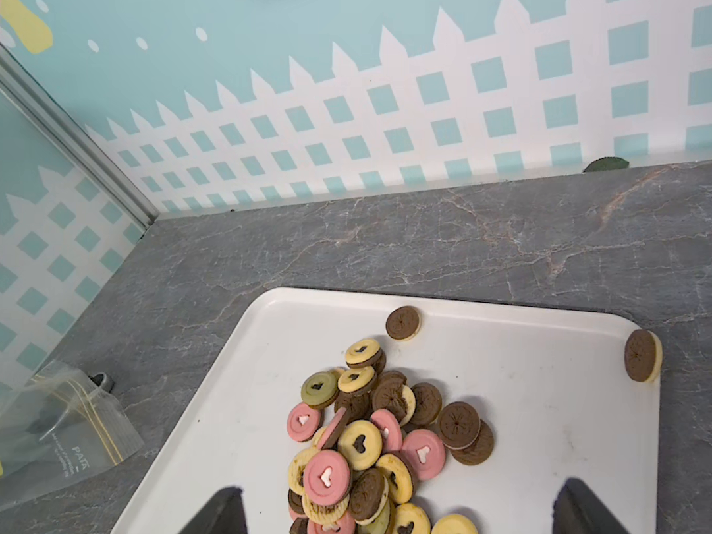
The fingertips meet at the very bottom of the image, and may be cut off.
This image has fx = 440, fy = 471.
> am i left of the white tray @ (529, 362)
Yes
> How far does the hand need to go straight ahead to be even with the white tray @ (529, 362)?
Approx. 20.2 cm
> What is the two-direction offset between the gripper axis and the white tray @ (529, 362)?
9.9 cm to the right, 11.6 cm down
